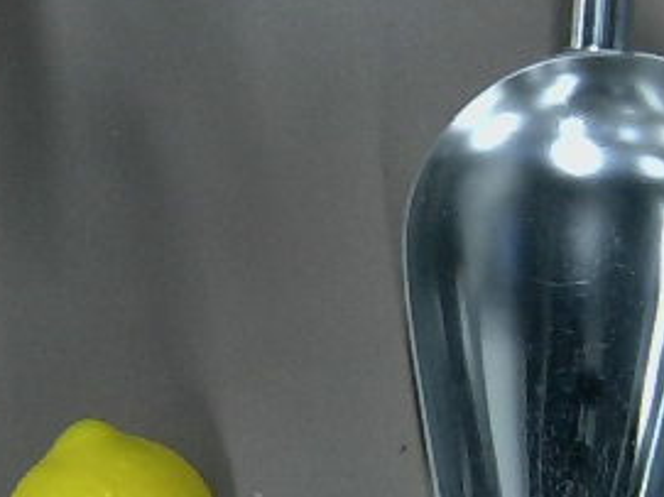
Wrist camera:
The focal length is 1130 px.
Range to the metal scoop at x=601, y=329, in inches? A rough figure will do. 13 in or so.
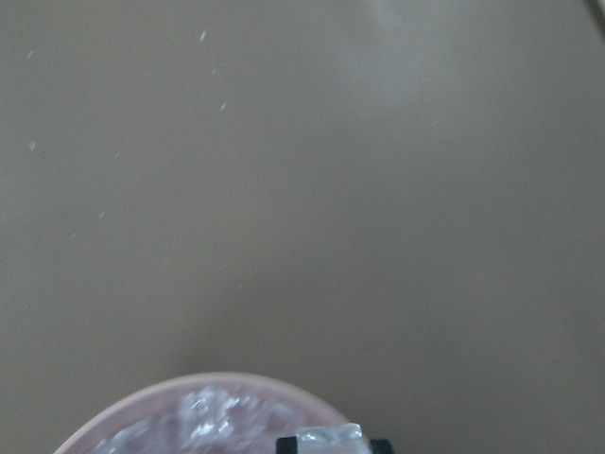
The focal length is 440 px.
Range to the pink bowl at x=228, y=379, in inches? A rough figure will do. 9 in or so.
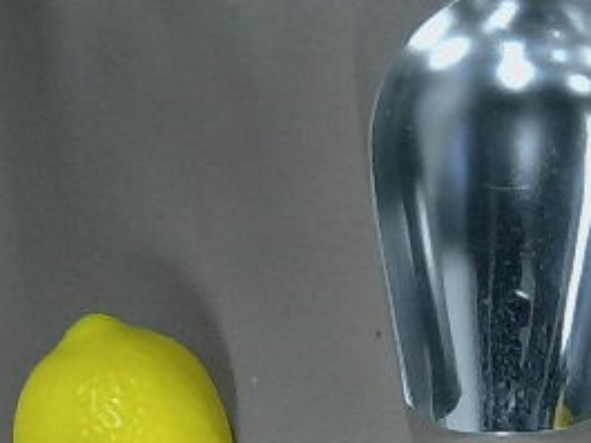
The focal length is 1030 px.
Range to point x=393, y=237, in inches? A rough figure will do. 13 in or so.
